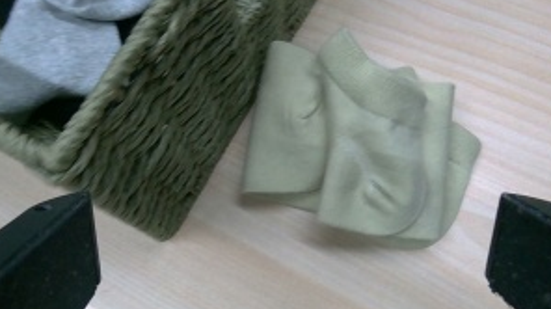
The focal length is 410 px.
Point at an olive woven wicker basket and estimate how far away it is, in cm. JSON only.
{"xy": [134, 151], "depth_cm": 14.5}
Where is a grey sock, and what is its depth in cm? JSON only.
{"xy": [54, 51], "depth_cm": 22.9}
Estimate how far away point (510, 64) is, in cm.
22.9
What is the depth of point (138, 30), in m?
0.119
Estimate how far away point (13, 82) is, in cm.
22.6
